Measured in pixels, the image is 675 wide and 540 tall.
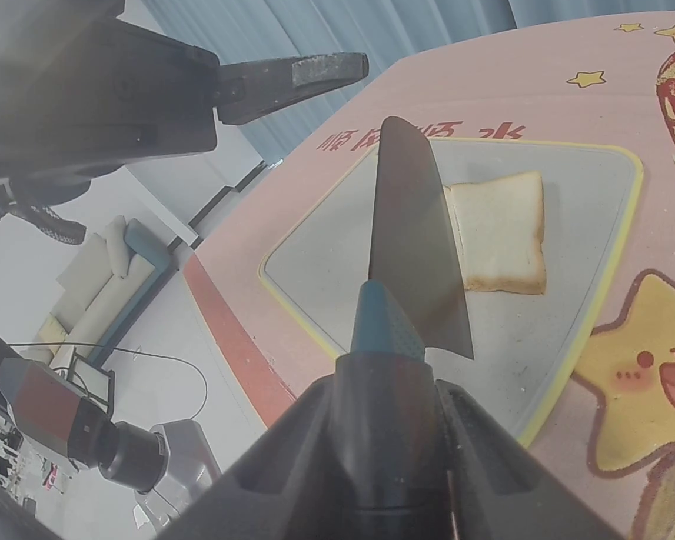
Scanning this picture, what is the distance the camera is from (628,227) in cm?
10.7

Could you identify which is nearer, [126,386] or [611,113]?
[611,113]

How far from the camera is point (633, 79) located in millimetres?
148

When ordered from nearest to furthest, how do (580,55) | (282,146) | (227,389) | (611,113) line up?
(611,113)
(580,55)
(227,389)
(282,146)

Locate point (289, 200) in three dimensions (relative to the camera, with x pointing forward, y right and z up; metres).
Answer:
(0.362, -0.059, 0.081)

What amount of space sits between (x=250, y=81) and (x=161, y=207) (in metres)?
3.077

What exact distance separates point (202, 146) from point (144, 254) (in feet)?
10.185

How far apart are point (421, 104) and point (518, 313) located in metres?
0.306

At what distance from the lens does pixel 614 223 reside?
11.3 cm

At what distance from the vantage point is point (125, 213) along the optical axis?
2753 mm

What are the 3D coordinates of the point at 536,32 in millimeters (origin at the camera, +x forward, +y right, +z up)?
(296, 276, 338)

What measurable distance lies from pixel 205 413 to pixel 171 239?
221.4cm

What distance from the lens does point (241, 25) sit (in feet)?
5.022

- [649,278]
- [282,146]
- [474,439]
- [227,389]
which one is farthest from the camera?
[282,146]

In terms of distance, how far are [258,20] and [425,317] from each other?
200.7 cm

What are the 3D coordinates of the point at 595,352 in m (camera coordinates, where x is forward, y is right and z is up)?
(0.095, 0.100, -0.037)

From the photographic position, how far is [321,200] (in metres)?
0.309

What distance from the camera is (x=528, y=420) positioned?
9.8 centimetres

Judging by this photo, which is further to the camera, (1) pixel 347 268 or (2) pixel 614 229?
(1) pixel 347 268

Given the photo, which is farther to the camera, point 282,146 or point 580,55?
point 282,146

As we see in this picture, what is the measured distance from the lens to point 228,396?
1439 mm

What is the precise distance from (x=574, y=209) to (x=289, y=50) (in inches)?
73.24

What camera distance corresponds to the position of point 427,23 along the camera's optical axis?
0.864 metres
